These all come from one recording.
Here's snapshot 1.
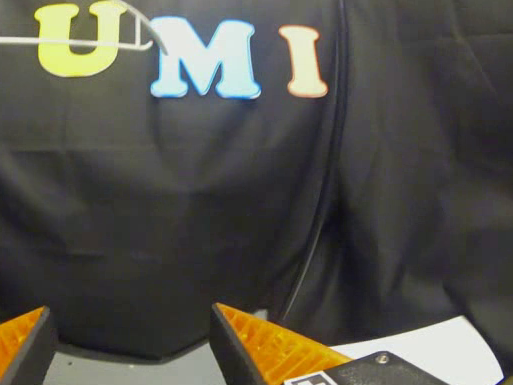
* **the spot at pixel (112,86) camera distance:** 86 cm
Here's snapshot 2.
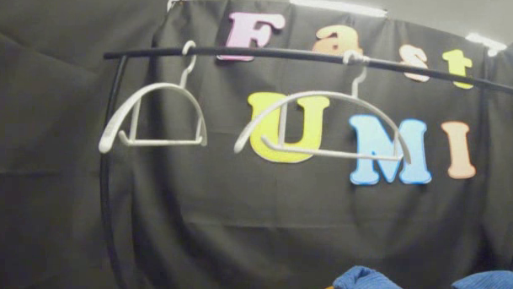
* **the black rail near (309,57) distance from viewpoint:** 42 cm
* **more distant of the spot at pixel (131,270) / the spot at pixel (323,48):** The spot at pixel (323,48)
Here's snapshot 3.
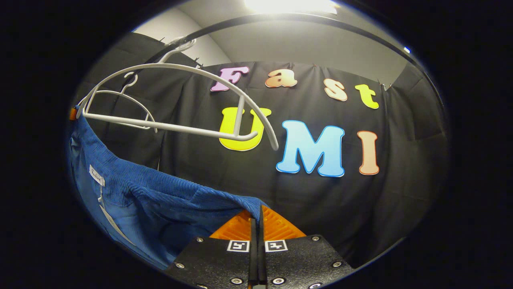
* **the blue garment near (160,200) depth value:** 14 cm
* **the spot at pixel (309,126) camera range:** 65 cm
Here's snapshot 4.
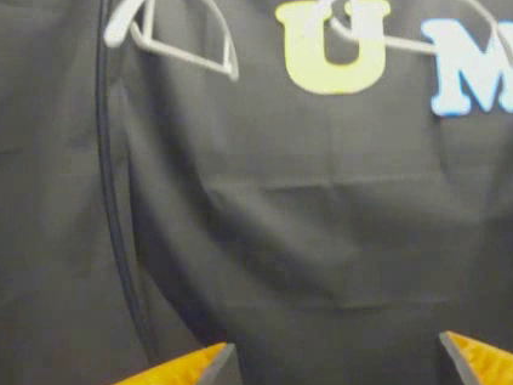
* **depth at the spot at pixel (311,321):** 98 cm
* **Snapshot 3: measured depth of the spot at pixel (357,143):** 56 cm
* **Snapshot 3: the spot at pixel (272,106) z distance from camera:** 73 cm
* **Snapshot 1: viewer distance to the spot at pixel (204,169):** 100 cm
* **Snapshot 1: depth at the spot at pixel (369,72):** 98 cm
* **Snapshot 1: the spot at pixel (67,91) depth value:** 82 cm
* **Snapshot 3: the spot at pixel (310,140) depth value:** 63 cm
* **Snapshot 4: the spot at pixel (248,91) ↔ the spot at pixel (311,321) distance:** 70 cm
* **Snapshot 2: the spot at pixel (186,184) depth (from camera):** 93 cm
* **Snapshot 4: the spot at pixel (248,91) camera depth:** 95 cm
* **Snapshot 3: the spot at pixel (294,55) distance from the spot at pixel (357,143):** 222 cm
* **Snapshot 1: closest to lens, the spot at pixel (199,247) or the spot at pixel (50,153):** The spot at pixel (50,153)
